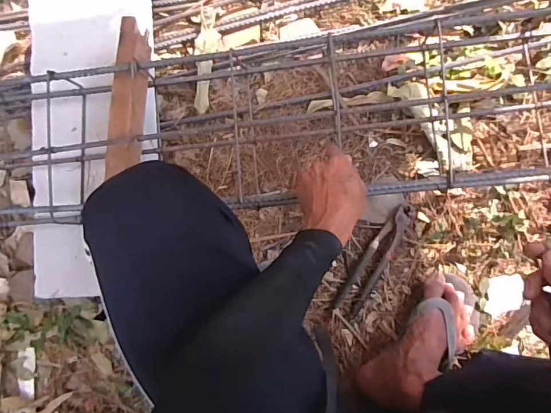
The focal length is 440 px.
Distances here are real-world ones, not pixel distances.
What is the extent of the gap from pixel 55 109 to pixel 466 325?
29.30 inches

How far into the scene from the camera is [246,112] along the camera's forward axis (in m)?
0.812

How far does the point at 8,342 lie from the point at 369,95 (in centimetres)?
78.9

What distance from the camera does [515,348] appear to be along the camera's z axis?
682mm

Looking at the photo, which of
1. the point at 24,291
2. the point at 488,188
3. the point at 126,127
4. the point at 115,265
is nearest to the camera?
the point at 115,265

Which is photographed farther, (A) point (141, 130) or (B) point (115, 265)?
(A) point (141, 130)

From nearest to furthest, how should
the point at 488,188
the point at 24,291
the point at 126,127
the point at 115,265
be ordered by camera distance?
the point at 115,265, the point at 126,127, the point at 488,188, the point at 24,291

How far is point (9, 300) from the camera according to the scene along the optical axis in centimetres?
82.3

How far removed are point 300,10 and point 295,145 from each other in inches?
10.13

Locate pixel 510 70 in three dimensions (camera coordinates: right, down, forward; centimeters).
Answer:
(38.6, -22.5, 72.2)

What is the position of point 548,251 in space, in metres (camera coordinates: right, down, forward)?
(0.270, 0.045, 0.433)

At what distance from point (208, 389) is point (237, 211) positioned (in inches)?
14.28

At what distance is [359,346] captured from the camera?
0.731 m

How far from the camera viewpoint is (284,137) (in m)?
0.791

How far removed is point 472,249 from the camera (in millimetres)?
718

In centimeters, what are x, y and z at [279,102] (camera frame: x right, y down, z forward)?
(0.7, -19.0, 80.1)

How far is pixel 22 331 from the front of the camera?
0.791m

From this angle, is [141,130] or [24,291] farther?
[24,291]

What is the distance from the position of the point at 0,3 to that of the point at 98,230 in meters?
0.738

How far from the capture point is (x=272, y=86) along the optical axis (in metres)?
0.810

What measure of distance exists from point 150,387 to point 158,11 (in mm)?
694

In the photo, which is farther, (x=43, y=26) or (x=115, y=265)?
(x=43, y=26)

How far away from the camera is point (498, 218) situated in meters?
0.715
